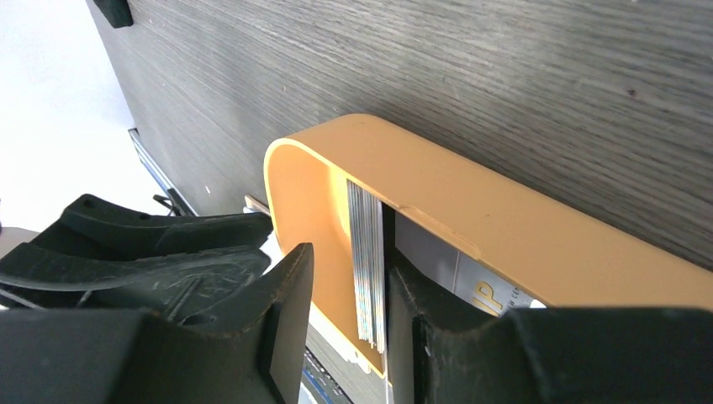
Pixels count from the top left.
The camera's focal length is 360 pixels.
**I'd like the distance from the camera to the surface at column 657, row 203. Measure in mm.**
91 mm

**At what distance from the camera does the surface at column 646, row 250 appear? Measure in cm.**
9.0 cm

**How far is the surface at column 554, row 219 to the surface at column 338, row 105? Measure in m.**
0.110 m

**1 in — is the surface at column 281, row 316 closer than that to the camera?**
No

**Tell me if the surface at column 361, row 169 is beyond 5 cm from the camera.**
Yes

